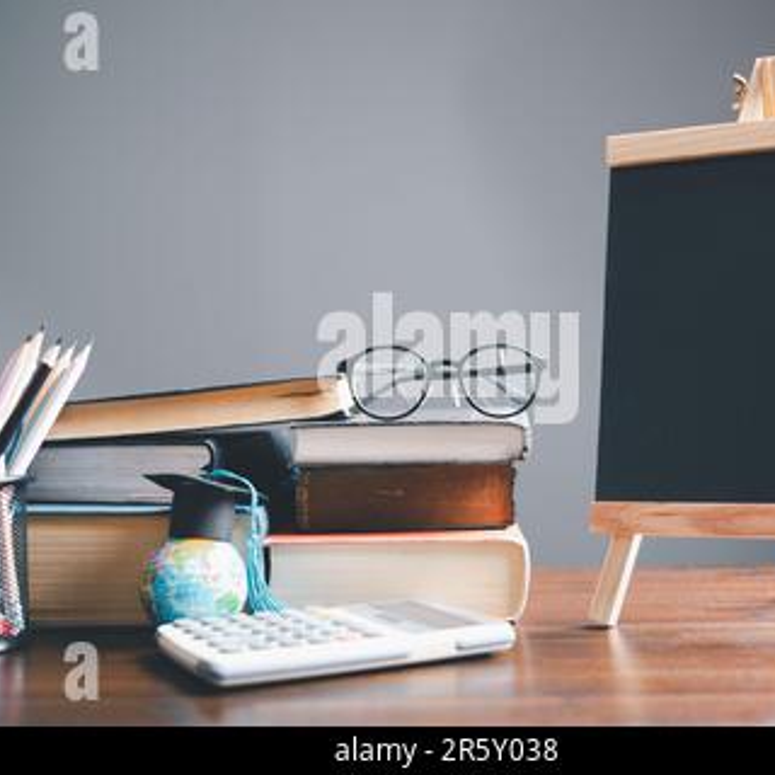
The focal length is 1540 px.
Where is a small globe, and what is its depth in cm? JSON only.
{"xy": [194, 580], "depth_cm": 87.3}
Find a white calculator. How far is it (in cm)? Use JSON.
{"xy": [328, 640], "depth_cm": 79.4}
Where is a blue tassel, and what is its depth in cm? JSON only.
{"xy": [253, 546], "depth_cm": 90.8}
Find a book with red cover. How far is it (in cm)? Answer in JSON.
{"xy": [405, 497], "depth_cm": 94.9}
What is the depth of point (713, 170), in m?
0.94
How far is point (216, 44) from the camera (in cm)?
133.8
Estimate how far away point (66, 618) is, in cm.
92.2
